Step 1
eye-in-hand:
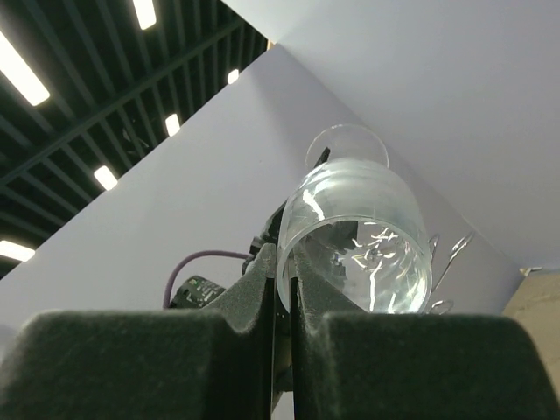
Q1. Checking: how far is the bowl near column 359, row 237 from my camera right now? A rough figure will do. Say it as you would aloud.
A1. seventeen centimetres

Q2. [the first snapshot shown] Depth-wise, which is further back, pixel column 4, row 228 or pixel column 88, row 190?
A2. pixel column 88, row 190

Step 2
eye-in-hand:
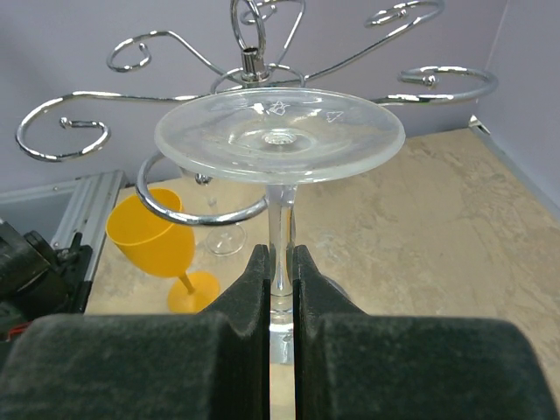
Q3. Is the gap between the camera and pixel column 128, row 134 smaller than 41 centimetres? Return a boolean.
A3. false

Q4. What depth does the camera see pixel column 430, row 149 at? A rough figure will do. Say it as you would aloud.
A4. sixty-five centimetres

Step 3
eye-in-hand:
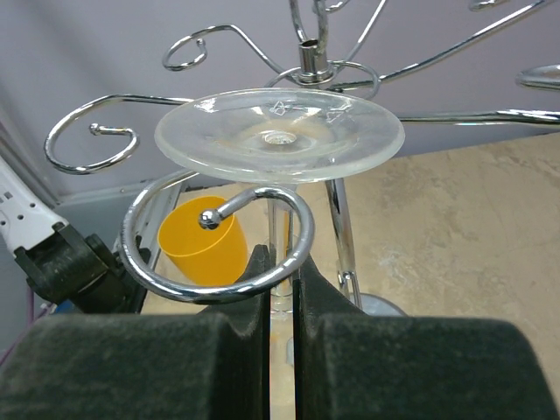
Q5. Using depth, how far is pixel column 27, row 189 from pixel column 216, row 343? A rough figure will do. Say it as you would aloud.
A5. forty-eight centimetres

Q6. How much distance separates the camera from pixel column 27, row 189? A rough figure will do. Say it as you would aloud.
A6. forty-one centimetres

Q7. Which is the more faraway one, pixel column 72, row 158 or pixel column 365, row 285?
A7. pixel column 72, row 158

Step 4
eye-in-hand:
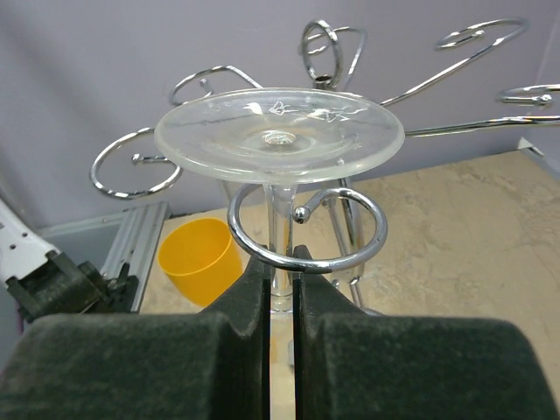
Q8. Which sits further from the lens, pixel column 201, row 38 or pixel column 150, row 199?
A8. pixel column 150, row 199

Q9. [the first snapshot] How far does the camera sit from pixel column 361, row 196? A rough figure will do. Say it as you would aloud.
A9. seventeen centimetres

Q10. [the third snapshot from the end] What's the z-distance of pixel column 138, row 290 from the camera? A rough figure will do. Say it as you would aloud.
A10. fifty centimetres

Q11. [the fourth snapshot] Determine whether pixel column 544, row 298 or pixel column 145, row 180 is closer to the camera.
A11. pixel column 544, row 298

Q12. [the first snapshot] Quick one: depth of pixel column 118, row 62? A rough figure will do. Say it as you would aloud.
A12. two hundred twelve centimetres

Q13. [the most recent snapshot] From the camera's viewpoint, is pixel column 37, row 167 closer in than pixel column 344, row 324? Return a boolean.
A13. false

